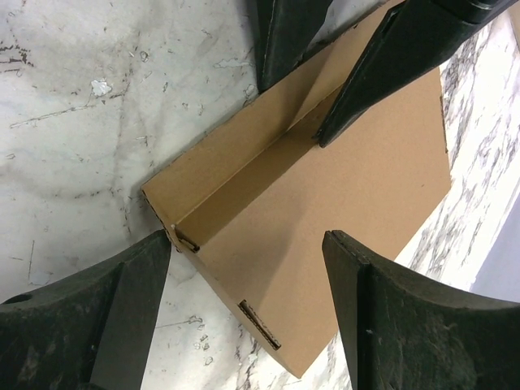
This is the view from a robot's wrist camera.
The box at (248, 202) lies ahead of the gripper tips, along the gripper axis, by 0.01 meters.
